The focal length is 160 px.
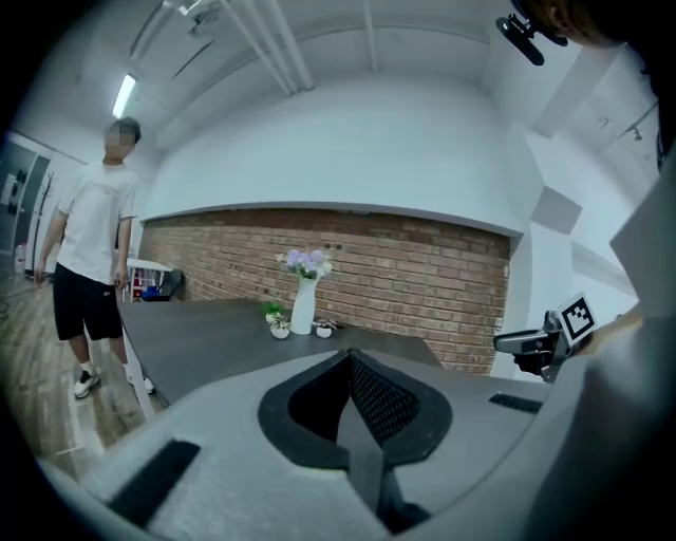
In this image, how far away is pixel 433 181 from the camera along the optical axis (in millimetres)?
719

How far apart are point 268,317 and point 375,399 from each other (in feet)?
2.275

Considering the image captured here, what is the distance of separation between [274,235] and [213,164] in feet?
3.819

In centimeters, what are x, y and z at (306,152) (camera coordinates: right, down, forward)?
(-23.8, -78.7, 90.7)

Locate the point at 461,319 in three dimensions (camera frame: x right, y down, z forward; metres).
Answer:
(0.654, 0.271, 0.746)

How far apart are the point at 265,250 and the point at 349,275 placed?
616mm

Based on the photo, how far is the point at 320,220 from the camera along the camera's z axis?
97.8cm

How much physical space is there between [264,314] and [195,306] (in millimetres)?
352

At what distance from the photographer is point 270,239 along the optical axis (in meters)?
1.049

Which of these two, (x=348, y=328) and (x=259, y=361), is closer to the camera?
(x=259, y=361)

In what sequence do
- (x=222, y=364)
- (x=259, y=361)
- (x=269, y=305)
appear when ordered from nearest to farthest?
(x=222, y=364) < (x=259, y=361) < (x=269, y=305)

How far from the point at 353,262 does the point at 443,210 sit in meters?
0.553

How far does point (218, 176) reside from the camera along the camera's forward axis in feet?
3.646

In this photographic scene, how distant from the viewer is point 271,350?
1.462ft

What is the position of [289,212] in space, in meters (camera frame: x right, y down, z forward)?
(-0.364, -0.400, 1.034)

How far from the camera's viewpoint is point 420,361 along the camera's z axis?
506mm

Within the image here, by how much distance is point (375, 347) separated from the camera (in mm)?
616

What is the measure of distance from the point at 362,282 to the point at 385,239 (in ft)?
0.909

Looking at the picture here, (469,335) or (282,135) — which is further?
(282,135)

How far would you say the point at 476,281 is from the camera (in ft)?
2.442

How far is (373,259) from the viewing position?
886mm

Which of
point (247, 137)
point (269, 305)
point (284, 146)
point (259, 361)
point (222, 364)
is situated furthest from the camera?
point (247, 137)
